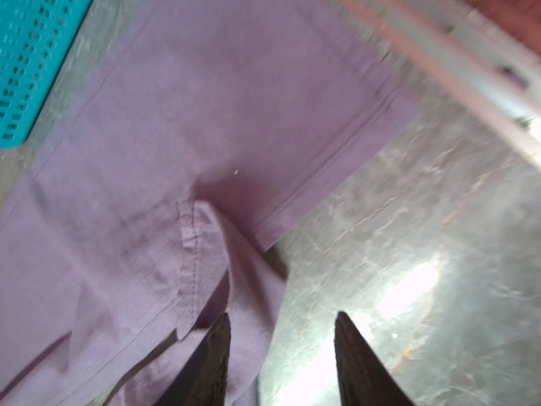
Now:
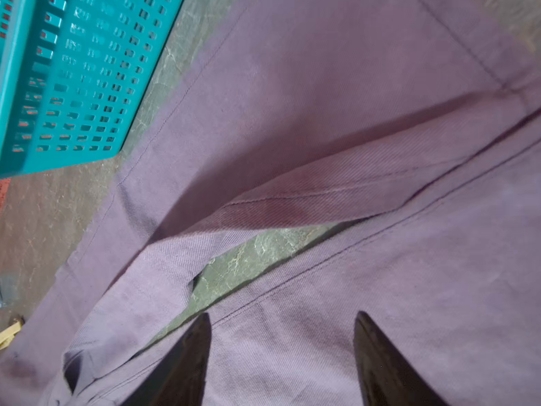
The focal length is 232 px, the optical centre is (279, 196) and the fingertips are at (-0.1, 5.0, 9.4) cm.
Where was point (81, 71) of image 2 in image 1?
out of view
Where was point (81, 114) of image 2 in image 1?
out of view
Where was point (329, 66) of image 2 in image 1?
[237, 59]
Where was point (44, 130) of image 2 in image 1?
out of view
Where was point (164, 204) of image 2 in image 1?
[85, 195]
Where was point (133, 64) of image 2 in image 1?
[39, 49]
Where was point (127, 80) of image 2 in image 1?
[32, 65]
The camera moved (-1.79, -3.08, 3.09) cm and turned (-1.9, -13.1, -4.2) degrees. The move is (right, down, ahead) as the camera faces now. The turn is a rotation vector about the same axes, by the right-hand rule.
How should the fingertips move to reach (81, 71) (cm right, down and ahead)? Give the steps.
Match in image 1: out of view, so can't triangulate
Depth ≈ 18.0 cm
Right of the camera ≈ -15.5 cm
Down from the camera ≈ -9.1 cm
From the fingertips = (right, down, depth) - fingertips = (-15.5, -9.1, 18.0) - (-0.1, 5.0, 9.4) = (-15.4, -14.1, 8.6) cm
Between the fingers? no
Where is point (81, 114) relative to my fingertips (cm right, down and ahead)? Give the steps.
Match in image 1: out of view, so can't triangulate
Depth ≈ 20.0 cm
Right of the camera ≈ -17.2 cm
Down from the camera ≈ -6.7 cm
From the fingertips = (right, down, depth) - fingertips = (-17.2, -6.7, 20.0) - (-0.1, 5.0, 9.4) = (-17.1, -11.7, 10.6) cm
Between the fingers? no
